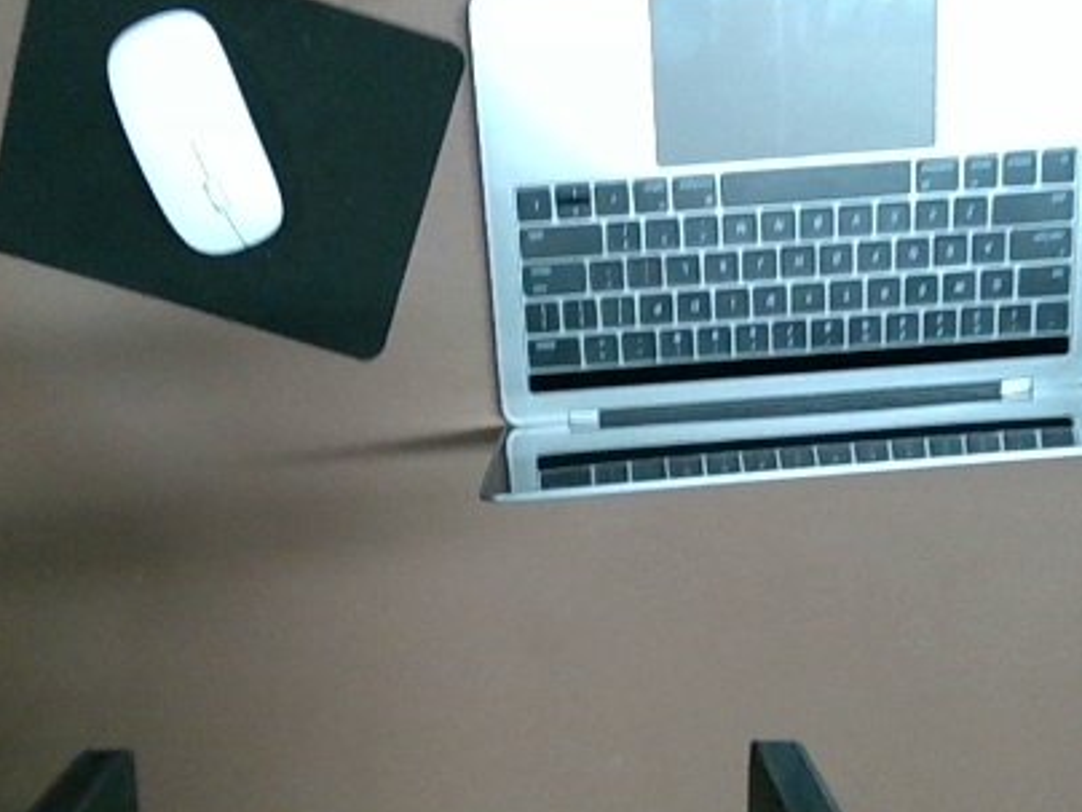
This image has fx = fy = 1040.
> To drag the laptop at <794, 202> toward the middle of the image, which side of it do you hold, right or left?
left
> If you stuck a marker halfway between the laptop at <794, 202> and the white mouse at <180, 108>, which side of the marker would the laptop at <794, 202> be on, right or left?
right
